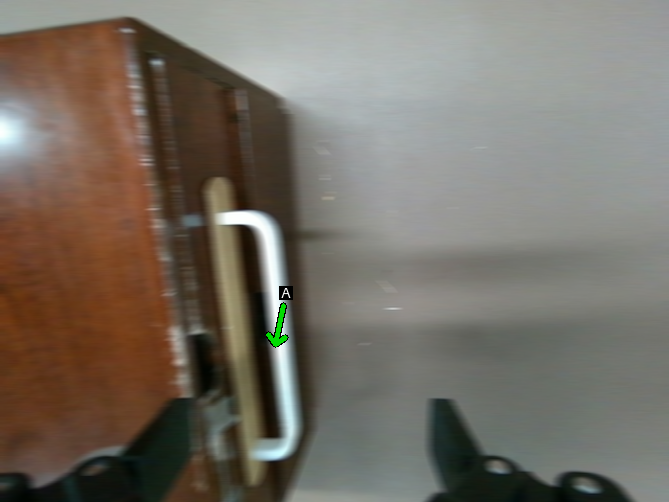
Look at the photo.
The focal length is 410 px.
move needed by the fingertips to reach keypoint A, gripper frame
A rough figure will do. 0.03 metres to the left / 0.00 metres up / 0.08 metres forward
